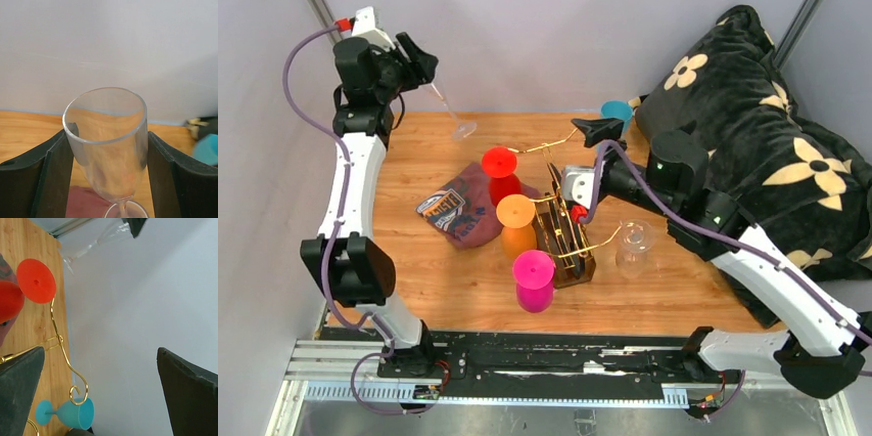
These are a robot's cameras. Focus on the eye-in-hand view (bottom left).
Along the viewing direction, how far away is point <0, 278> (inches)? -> 20.7 in or so.
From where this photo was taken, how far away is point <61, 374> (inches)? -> Approximately 28.2 in.
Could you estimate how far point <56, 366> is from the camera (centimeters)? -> Its depth is about 70.1 cm.
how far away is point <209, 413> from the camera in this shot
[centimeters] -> Looks like 7.5 cm.
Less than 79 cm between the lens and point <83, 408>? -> yes
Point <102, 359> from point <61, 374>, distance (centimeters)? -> The distance is about 16.4 cm.
